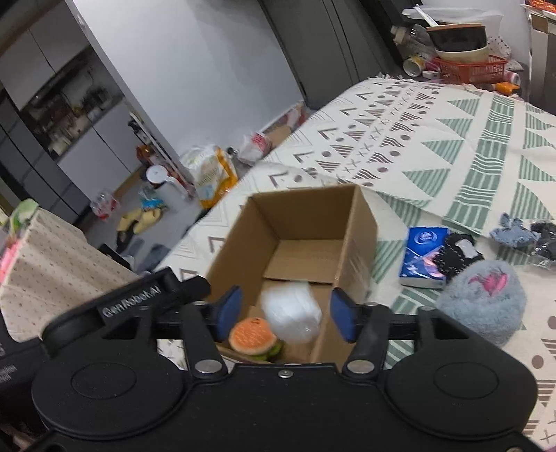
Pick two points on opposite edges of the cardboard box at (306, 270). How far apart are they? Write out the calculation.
Real size ≈ 17.5 cm
Edges: (217, 256), (369, 281)
Size in the image = √((369 - 217)² + (281 - 256)²) = 154 px
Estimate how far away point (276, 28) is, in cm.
124.6
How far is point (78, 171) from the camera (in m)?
1.764
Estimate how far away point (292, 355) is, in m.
0.263
